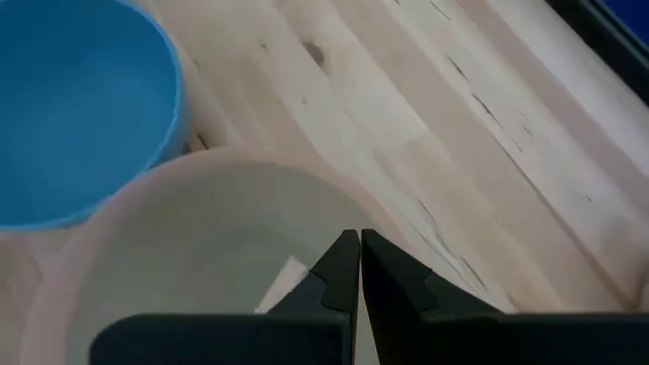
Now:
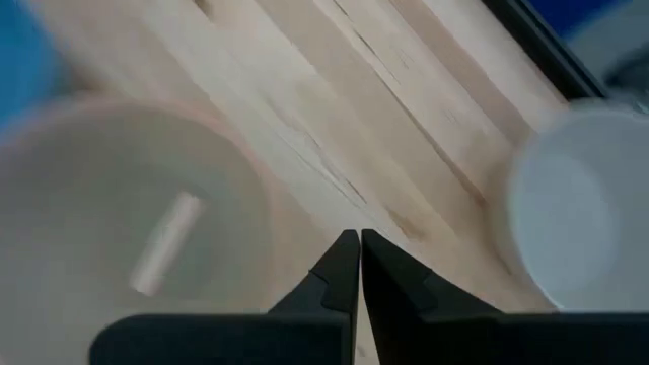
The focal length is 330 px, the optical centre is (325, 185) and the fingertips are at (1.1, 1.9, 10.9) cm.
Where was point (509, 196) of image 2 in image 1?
out of view
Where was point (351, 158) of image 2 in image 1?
[468, 233]
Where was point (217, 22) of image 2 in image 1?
[331, 76]
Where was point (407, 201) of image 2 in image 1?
[533, 292]
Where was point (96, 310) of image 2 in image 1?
out of view
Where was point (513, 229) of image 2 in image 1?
out of view
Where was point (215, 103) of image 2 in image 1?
[327, 160]
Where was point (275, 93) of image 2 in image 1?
[386, 152]
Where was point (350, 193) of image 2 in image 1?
[466, 274]
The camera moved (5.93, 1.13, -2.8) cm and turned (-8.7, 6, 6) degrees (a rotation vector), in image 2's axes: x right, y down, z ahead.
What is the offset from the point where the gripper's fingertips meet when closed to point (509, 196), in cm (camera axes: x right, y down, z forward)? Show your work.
Same point in image 1: out of view, so can't triangulate
Depth ≈ 26.0 cm
Right of the camera = (x - centre x) * depth / focal length = (509 - 325) * 26.0 / 330 = 14.5 cm
Down from the camera = (y - centre y) * depth / focal length = (196 - 185) * 26.0 / 330 = 0.9 cm
From the fingertips = (right, down, depth) - fingertips = (14.5, 0.9, 26.0) - (1.1, 1.9, 10.9) = (13.4, -1.0, 15.1) cm
Between the fingers? no
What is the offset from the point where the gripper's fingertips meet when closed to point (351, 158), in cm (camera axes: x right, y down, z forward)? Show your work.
Same point in image 1: (468, 233)
Lens distortion: small
Corrected for the turn = (468, 233) rotated by (8.7, -6, -6) degrees = (429, 169)
Parallax in x = 429 - 351 = 78 px
Pixels from centre = 429 - 325 = 104 px
Depth = (focal length * move right - pixels from centre * move ahead) / parallax = (330 * 5.93 - 104 * (-2.8)) / 78 = (1956.9 - (-291.2)) / 78 = 2248.1 / 78 = 28.8 cm
Right of the camera = (x - centre x) * depth / focal length = (351 - 325) * 28.8 / 330 = 2.3 cm
Down from the camera = (y - centre y) * depth / focal length = (158 - 185) * 28.8 / 330 = -2.4 cm
From the fingertips = (right, down, depth) - fingertips = (2.3, -2.4, 28.8) - (1.1, 1.9, 10.9) = (1.2, -4.3, 17.9) cm
Between the fingers? no
